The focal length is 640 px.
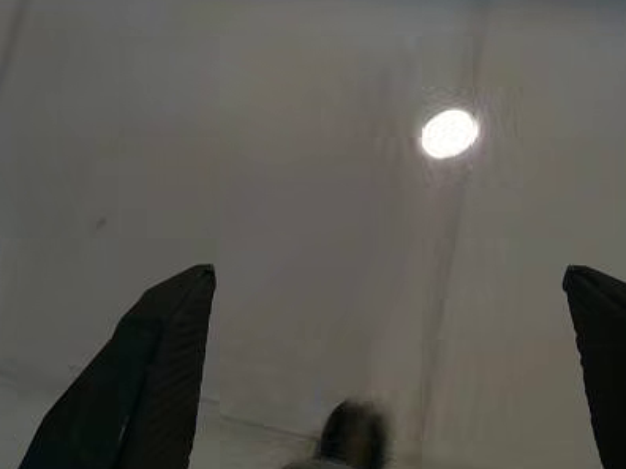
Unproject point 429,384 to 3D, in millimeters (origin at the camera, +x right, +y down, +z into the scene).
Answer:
(117, 150, 654)

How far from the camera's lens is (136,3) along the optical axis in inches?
35.13

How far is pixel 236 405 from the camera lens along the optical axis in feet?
2.230

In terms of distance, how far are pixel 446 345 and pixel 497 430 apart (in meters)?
0.093

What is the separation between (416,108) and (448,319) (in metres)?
0.254

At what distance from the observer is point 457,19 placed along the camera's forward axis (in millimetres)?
803

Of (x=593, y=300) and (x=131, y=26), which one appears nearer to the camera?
(x=593, y=300)

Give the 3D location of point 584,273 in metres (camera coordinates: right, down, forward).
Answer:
(0.045, 0.007, 0.108)

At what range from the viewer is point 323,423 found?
2.167 ft

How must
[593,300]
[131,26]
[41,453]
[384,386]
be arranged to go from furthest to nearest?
[131,26] > [384,386] > [593,300] > [41,453]

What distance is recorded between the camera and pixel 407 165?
0.727 m

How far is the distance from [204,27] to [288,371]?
0.485 metres

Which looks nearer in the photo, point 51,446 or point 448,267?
point 51,446

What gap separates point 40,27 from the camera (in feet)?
2.947

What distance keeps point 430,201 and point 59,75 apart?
536 millimetres

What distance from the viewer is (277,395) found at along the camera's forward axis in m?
0.671

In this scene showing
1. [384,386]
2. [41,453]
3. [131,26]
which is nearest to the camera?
[41,453]

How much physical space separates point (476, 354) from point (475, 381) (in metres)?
0.026

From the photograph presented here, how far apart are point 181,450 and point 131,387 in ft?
0.065

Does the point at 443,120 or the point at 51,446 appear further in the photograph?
the point at 443,120

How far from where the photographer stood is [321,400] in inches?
26.12

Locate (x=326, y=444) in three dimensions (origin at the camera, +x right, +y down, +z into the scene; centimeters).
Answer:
(1.3, 20.5, 64.1)

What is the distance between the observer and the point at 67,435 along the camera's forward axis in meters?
0.074
